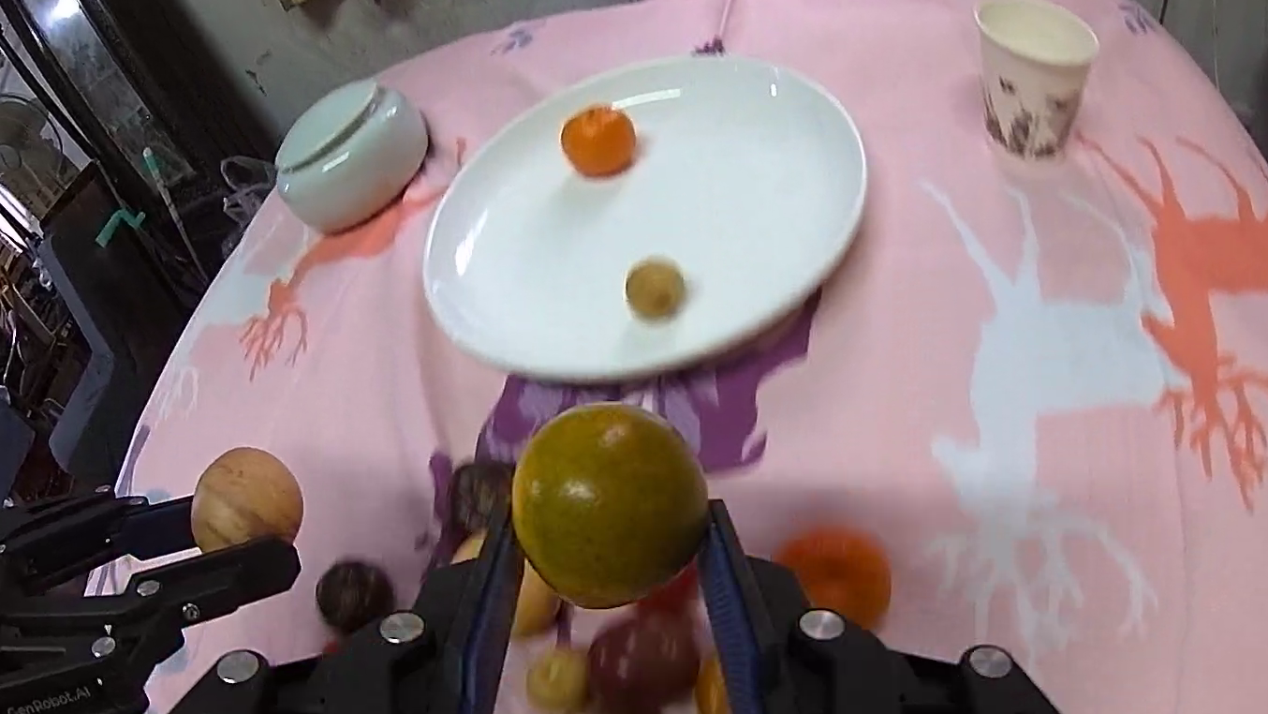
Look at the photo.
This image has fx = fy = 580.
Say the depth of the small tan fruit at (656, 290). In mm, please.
The small tan fruit at (656, 290) sits about 267 mm away.
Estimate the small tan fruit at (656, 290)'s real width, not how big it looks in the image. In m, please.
Somewhere near 0.029 m.
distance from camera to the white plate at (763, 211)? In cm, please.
It's 29.7 cm away.
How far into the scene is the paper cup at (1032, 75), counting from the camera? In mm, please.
Its depth is about 201 mm.
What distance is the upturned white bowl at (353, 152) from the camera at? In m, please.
Roughly 0.389 m from the viewpoint.
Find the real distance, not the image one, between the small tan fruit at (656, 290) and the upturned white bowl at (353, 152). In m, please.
Roughly 0.285 m in a straight line.
